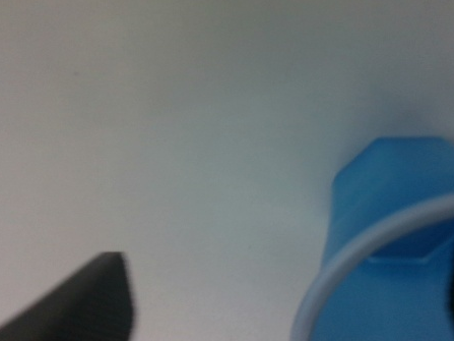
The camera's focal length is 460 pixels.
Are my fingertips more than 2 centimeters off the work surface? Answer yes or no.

yes

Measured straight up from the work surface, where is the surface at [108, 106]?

roughly 0.0 centimeters

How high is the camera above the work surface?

roughly 14.3 centimeters

